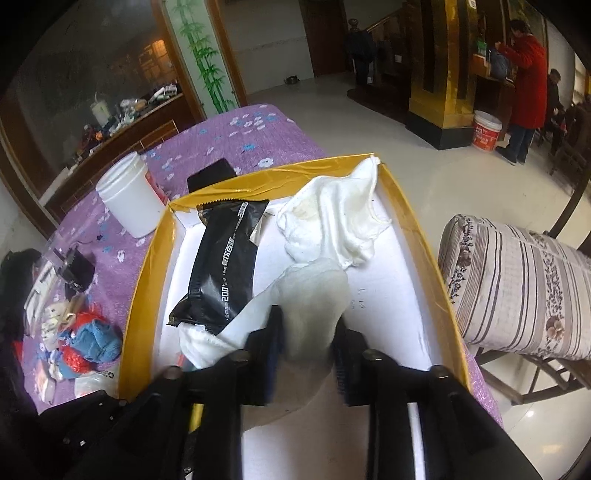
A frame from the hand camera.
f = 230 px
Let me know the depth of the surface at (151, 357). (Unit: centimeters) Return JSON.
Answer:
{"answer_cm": 15.7}
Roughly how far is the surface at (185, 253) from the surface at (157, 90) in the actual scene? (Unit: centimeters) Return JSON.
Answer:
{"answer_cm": 118.3}
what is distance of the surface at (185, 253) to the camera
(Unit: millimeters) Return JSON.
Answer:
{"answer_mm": 228}
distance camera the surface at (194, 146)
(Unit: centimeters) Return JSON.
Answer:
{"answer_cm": 44.4}
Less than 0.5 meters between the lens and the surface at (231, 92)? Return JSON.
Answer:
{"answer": false}
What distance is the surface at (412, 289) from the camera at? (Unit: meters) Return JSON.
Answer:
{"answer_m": 0.154}
